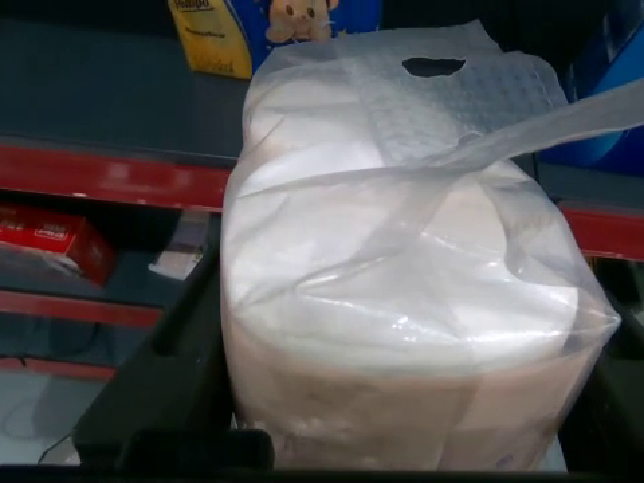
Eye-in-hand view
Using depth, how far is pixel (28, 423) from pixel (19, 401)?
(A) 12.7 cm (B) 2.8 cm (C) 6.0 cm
C
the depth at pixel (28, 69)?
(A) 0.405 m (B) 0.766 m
A
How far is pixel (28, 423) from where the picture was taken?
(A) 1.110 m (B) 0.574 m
A
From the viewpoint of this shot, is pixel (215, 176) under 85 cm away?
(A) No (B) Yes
B
